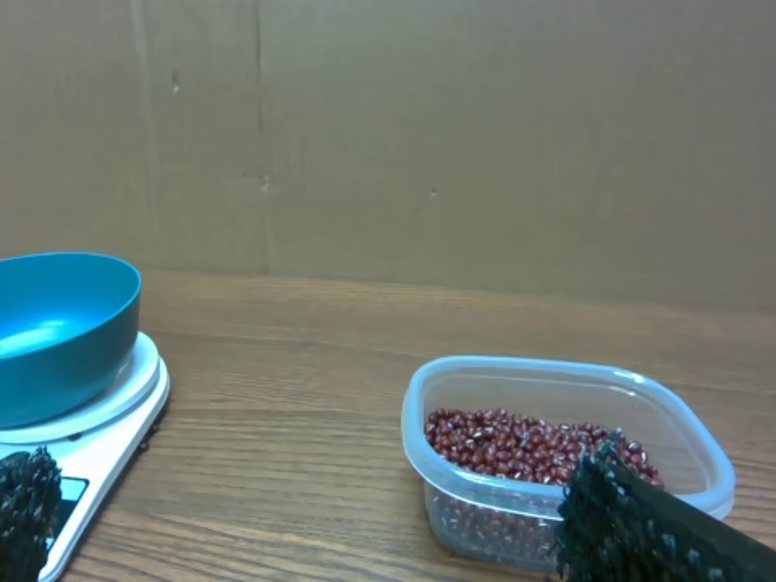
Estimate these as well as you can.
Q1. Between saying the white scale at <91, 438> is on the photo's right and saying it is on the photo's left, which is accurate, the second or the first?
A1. the second

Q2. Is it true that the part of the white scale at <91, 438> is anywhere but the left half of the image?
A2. no

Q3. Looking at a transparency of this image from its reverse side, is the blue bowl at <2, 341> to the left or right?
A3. right

